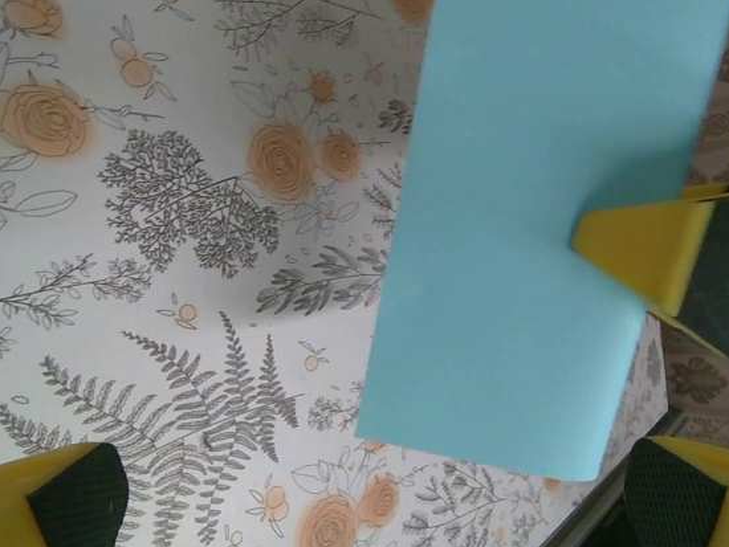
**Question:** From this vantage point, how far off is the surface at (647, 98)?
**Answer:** 16.6 cm

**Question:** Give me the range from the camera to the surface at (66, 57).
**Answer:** 19.5 cm

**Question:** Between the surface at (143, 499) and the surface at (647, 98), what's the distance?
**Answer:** 23.5 cm

